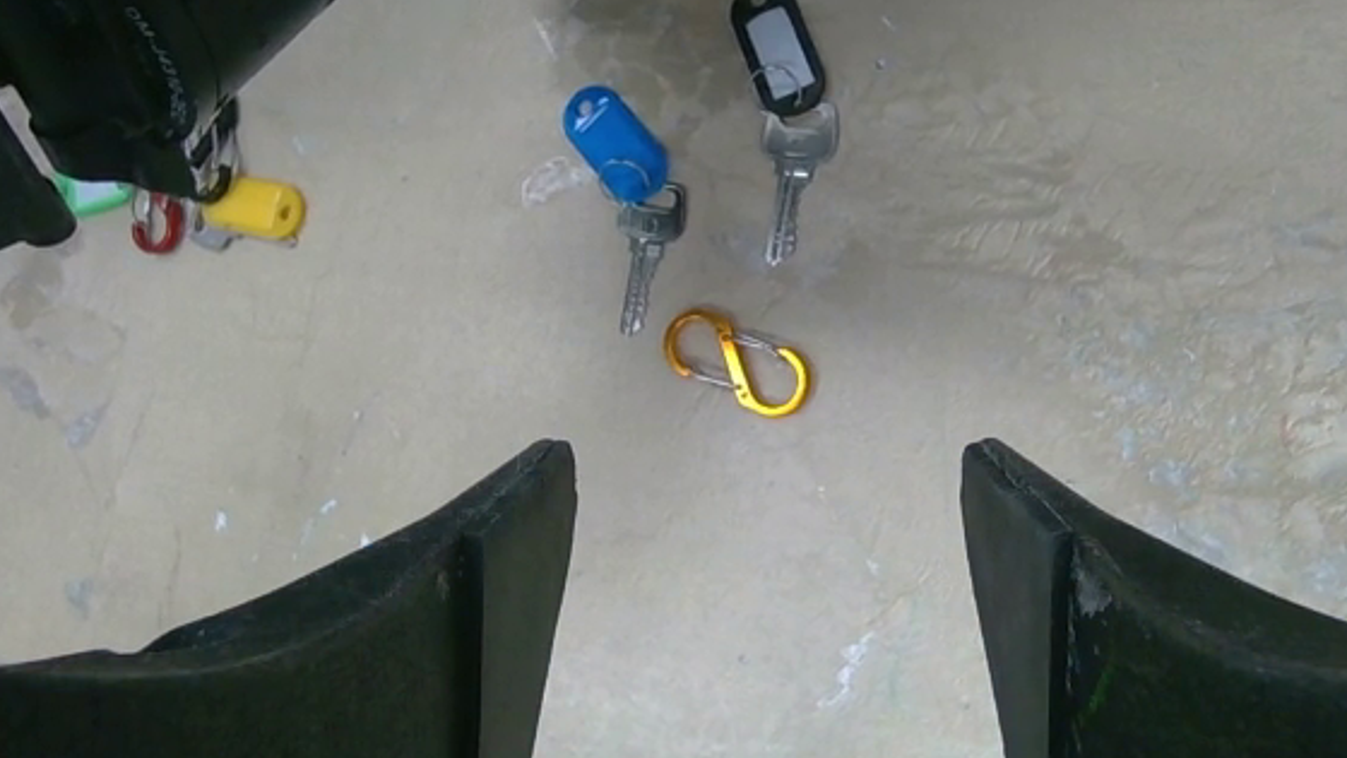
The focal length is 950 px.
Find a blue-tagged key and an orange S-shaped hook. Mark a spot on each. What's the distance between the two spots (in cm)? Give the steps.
Blue-tagged key: pixel (616, 143), depth ≈ 31.8 cm
Orange S-shaped hook: pixel (727, 335), depth ≈ 30.7 cm
Gap across the image ≈ 7.5 cm
Depth gap = 31.8 − 30.7 = 1.1 cm
Total distance = √(gap across the image² + depth gap²) = √(7.5² + 1.1²) = 7.6 cm
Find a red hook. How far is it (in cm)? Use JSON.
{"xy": [150, 239], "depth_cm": 38.8}
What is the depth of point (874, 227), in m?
0.29
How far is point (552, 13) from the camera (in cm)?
33.5
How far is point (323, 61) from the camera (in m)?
0.37
